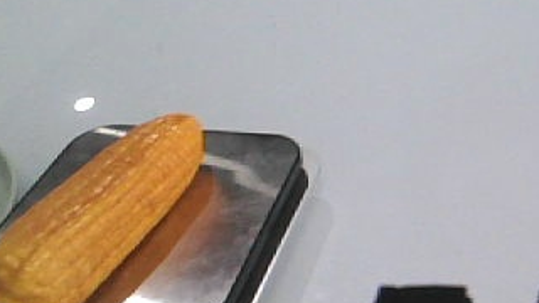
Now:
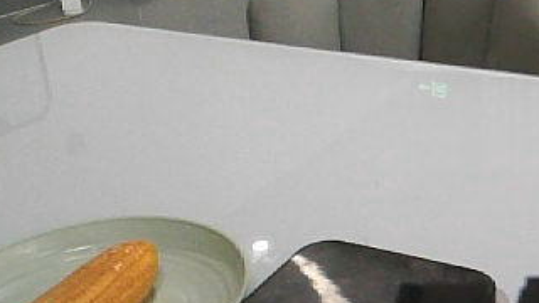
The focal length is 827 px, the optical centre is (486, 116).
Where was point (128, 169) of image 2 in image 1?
out of view
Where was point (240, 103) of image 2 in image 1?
out of view
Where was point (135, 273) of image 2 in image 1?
out of view
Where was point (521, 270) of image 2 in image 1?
[334, 117]
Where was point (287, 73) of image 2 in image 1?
out of view
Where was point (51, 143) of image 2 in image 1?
out of view
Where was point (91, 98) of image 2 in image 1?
out of view
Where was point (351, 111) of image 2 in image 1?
out of view
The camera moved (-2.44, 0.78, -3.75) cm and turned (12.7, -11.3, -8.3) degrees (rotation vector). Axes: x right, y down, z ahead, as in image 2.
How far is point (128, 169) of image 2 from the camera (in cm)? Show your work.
In image 1: out of view, so can't triangulate
Depth by eye ~ 73.0 cm
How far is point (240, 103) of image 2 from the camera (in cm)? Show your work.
In image 1: out of view, so can't triangulate
Depth by eye ~ 87.2 cm
